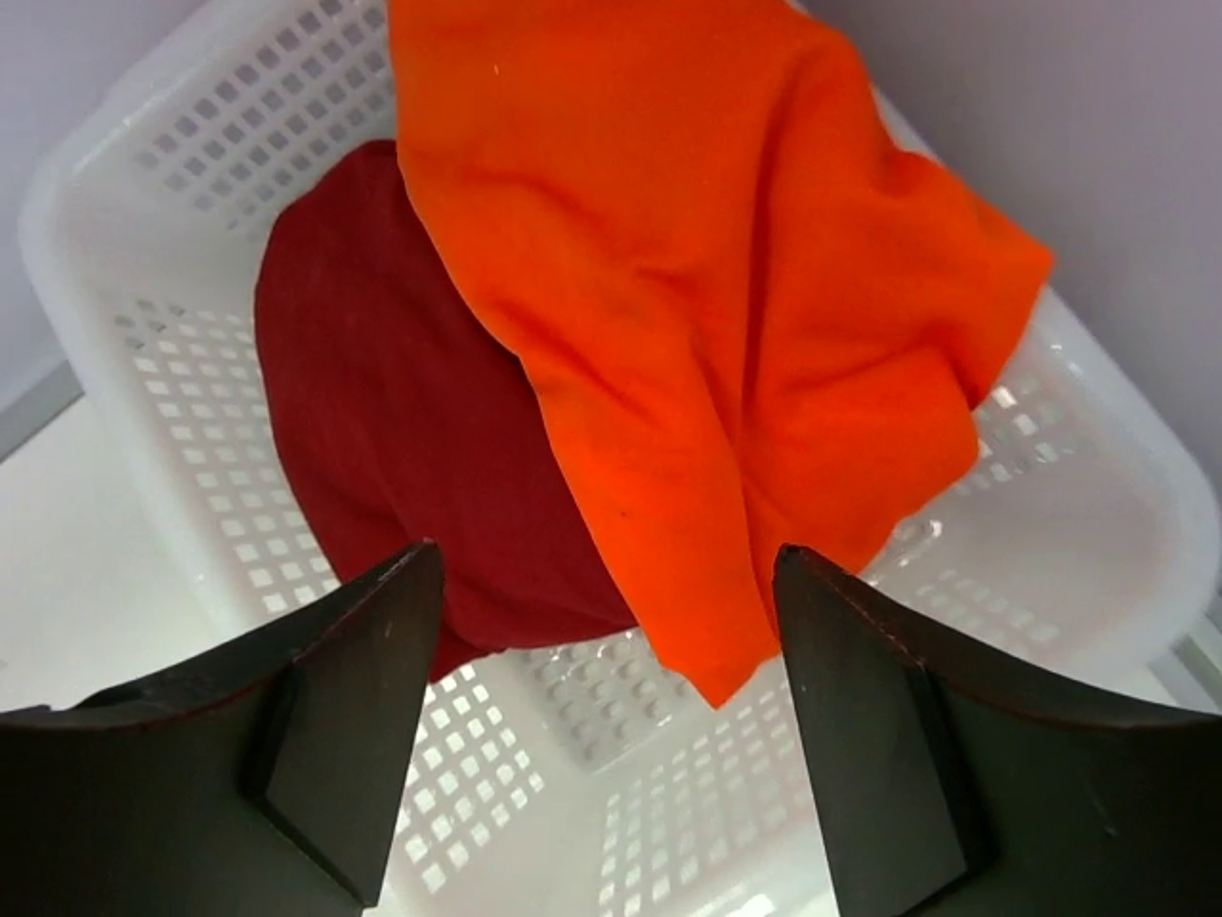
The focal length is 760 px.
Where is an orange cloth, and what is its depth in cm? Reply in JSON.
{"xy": [757, 306], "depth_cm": 21.5}
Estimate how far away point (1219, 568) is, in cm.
18.8
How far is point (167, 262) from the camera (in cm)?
30.6
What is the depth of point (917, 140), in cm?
21.3
